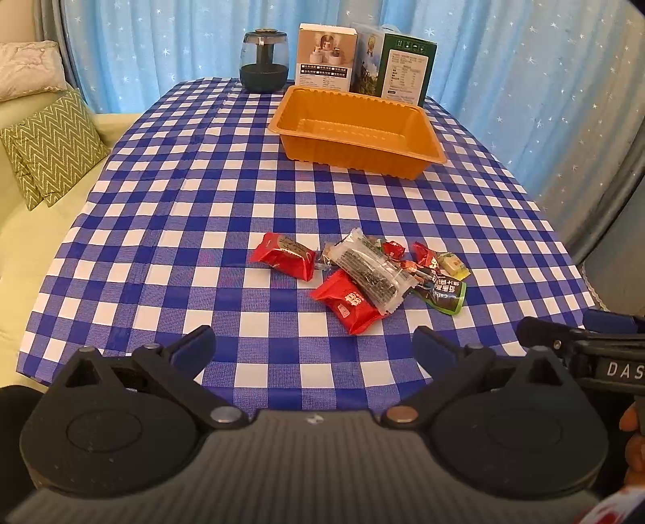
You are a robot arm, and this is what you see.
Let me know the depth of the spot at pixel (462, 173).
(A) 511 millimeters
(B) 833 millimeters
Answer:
A
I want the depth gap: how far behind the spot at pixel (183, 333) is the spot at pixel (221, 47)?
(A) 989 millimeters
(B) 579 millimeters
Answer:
B
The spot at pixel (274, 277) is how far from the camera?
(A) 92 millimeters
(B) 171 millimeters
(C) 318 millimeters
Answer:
C
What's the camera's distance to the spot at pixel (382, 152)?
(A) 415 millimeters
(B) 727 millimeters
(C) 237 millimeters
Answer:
A
